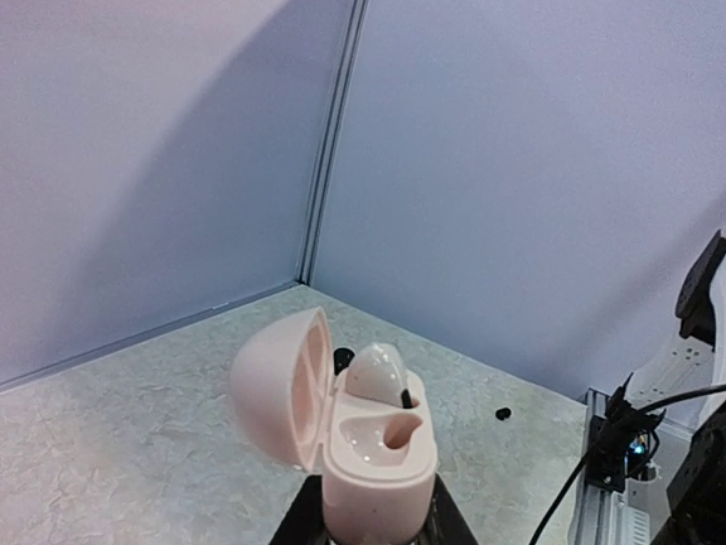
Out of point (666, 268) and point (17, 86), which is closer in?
Point (17, 86)
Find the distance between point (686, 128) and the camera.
61 cm
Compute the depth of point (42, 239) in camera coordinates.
48 cm
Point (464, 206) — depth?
87 cm
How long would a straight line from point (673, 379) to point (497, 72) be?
65 cm
